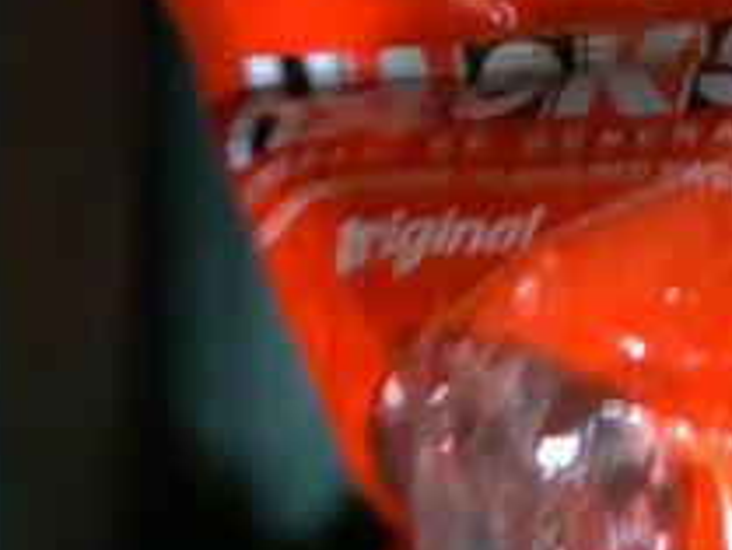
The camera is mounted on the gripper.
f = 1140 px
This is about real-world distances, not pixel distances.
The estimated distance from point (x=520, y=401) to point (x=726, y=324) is 26 mm.
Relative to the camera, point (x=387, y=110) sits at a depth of 156 mm.
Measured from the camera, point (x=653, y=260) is 131 mm away.
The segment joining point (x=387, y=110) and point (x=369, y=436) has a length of 43 mm.
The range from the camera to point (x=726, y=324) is 129 mm.
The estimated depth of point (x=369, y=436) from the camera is 145 mm.
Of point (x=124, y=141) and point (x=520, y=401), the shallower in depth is point (x=520, y=401).
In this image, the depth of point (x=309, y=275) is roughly 152 mm.
